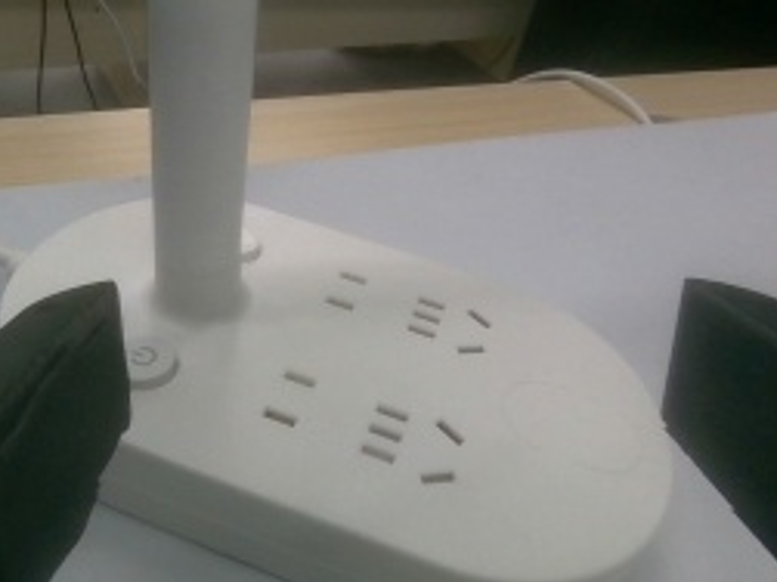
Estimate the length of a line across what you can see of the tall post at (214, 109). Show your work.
Actual size ≈ 2.0 cm
Edges: (153, 109), (249, 109)
Size in pixels = 249 − 153 = 96 px
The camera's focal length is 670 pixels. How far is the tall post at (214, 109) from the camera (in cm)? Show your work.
Depth = focal length × actual size ÷ size in pixels = 670 × 2.0 ÷ 96 = 14.0 cm
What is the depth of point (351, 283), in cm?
19.9
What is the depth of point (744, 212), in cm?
32.6
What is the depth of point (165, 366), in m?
0.162
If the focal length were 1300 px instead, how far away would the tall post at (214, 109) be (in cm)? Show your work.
Depth = focal length × actual size ÷ size in pixels = 1300 × 2.0 ÷ 96 = 27.1 cm
